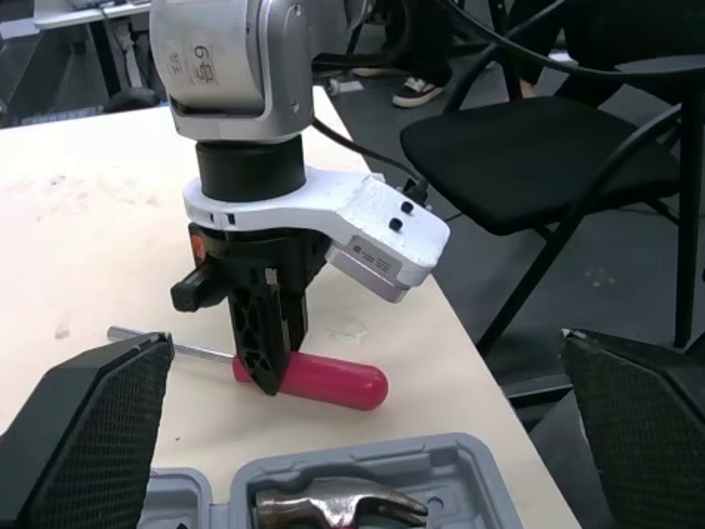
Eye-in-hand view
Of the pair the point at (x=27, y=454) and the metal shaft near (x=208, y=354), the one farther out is the metal shaft near (x=208, y=354).
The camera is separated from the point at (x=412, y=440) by 26.7cm.
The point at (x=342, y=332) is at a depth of 35.3cm.
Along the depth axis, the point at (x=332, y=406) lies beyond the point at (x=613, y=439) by 22.0cm.
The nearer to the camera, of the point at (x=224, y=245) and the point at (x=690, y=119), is the point at (x=224, y=245).
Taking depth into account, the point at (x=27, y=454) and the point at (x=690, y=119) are 112.7cm apart.
